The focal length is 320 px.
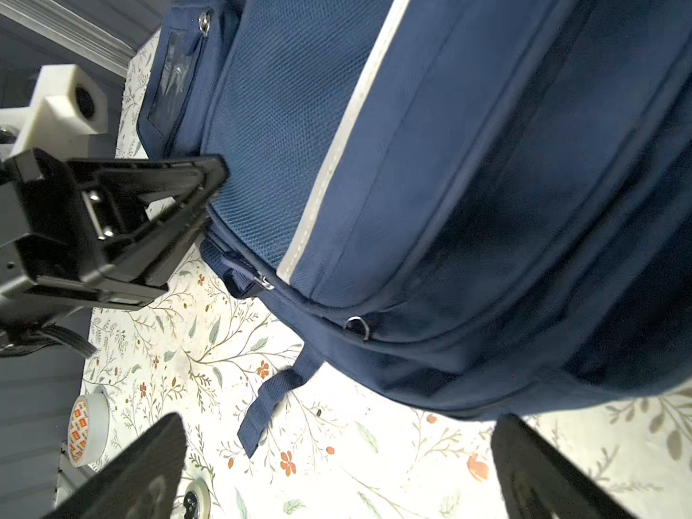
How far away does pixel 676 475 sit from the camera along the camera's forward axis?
0.14 m

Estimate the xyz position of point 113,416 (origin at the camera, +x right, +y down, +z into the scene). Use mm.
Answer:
(-341, 215, 476)

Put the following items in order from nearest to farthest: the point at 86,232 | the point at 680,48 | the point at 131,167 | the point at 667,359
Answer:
the point at 680,48
the point at 667,359
the point at 86,232
the point at 131,167

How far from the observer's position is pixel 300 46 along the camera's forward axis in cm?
15.9

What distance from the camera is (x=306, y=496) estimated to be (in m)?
0.25

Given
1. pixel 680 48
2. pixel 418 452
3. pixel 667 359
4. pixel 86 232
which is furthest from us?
pixel 418 452

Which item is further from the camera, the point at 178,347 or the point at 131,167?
the point at 178,347

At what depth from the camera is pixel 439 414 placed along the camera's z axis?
7.86 inches

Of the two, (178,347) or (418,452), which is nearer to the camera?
(418,452)

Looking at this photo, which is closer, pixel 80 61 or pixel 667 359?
pixel 667 359

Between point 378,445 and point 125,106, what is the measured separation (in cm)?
74.2

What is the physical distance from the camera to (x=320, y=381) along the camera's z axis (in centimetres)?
25.7

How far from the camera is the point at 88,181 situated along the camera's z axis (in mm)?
169

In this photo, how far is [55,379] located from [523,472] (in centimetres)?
77.4

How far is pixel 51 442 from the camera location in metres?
0.58

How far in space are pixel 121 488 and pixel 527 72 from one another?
149 millimetres

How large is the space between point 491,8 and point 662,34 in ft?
0.17

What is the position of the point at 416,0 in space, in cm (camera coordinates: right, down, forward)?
(2.6, -9.1, 11.8)

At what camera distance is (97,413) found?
478 mm

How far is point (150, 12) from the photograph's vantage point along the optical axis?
59.5 cm

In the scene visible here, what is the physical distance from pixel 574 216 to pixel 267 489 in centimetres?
29.2

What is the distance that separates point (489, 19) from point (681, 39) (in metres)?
0.06

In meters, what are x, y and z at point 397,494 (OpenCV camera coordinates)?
(0.033, 0.139, 0.209)
